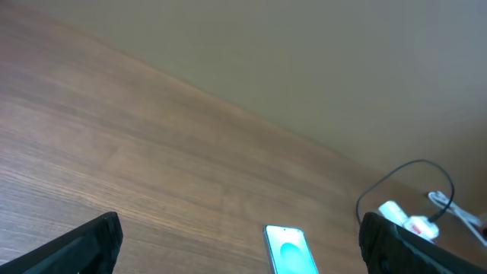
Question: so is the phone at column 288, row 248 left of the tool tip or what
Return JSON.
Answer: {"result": false}

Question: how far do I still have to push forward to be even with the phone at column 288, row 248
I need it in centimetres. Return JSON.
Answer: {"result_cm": 16.7}

